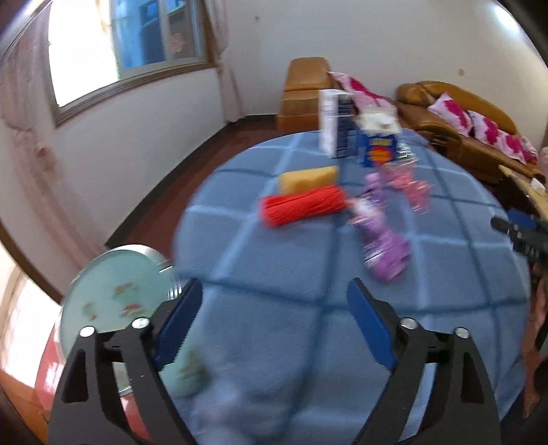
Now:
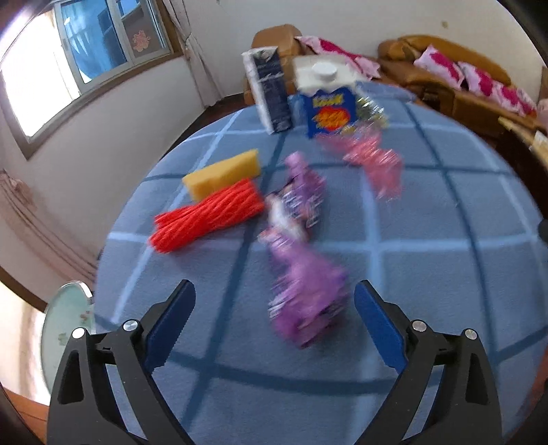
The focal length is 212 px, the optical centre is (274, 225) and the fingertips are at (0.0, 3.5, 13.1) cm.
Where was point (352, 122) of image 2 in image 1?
[394, 160]
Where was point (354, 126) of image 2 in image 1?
[396, 163]
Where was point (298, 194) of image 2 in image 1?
[376, 198]
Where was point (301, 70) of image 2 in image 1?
[366, 115]
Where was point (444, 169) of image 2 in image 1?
[451, 199]
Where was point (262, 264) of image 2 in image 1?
[351, 239]
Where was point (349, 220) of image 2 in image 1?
[397, 220]
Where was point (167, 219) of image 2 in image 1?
[274, 201]
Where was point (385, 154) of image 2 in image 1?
[420, 184]
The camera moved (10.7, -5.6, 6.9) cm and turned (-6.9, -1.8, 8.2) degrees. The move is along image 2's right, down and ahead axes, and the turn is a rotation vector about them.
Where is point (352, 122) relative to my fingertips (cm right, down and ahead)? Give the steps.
In image 1: (394, 160)
Lens distortion: too large to triangulate
Depth ~ 25.0 cm
Right of the camera ~ 10.7 cm
Down from the camera ~ -14.0 cm
From the fingertips = (right, down, depth) - fingertips = (10.7, -14.0, 25.0) - (0.0, 3.5, 13.1) = (10.7, -17.5, 11.9) cm
If I closed now, would that point be between the fingertips? no
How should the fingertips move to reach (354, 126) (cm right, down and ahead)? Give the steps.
In image 1: (396, 163)
Lens distortion: too large to triangulate
Depth ~ 25.5 cm
Right of the camera ~ 11.1 cm
Down from the camera ~ -13.6 cm
From the fingertips = (right, down, depth) - fingertips = (11.1, -13.6, 25.5) - (0.0, 3.5, 13.1) = (11.1, -17.1, 12.4) cm
If I closed now, would that point be between the fingertips? no
